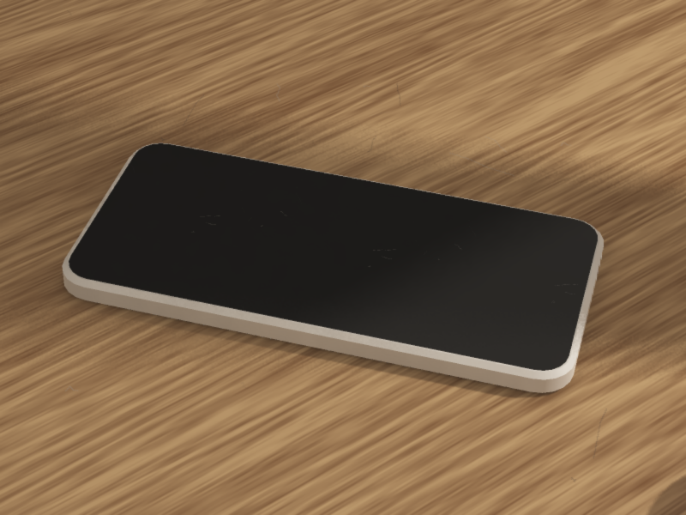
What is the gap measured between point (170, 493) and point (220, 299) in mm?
68

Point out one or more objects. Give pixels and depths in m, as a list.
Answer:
- phone (342,265): 0.485 m

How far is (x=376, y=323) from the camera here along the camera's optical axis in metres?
0.466

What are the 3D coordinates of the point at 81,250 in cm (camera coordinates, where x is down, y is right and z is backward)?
(-0.2, -7.7, -48.8)

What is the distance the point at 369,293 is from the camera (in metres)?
0.476

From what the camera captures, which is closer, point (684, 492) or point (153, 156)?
point (684, 492)

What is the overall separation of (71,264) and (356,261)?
8.3cm

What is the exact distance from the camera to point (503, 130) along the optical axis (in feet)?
1.818

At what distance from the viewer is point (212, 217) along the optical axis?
50.1 centimetres

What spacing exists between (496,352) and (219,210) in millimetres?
101

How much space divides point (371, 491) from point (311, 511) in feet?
0.056

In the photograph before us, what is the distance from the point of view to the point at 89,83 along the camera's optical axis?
1.869 ft

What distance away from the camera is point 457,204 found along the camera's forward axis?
509 mm

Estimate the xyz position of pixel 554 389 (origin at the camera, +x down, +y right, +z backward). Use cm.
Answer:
(3.6, 5.8, -45.6)

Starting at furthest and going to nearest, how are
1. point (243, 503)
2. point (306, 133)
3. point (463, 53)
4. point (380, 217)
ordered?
point (463, 53) > point (306, 133) > point (380, 217) > point (243, 503)

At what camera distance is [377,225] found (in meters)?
0.500

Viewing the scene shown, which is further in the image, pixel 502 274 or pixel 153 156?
pixel 153 156

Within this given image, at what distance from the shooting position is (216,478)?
0.430 m
